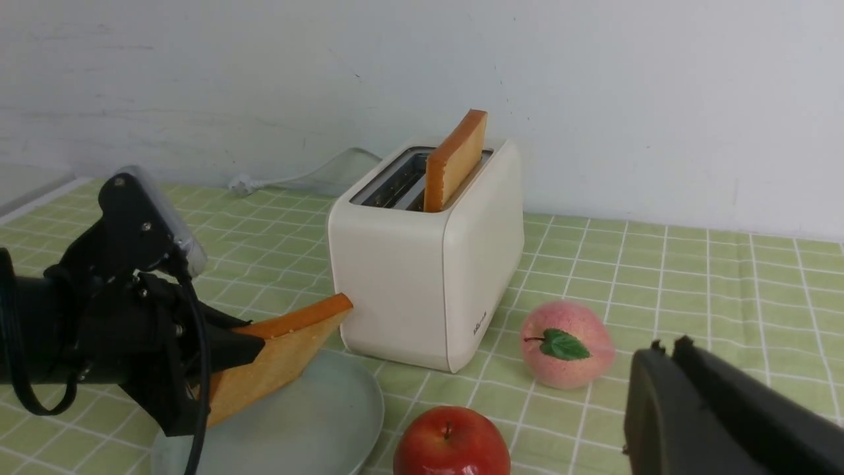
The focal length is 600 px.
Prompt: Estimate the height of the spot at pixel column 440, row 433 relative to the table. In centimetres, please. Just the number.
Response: 6.7

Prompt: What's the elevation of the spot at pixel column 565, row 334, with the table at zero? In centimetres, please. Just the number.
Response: 6.5

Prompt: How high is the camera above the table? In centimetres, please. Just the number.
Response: 37.9

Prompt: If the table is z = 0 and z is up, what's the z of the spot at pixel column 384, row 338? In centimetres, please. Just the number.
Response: 5.2

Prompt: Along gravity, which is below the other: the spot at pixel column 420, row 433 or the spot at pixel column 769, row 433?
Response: spot at pixel column 420, row 433

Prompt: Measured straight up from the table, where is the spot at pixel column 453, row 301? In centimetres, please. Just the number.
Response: 9.8

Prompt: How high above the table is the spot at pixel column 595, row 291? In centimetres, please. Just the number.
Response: 0.0

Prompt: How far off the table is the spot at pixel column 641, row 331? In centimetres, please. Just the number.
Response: 0.0

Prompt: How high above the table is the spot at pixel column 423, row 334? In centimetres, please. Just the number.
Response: 6.3

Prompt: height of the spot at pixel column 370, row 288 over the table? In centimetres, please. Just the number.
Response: 10.2

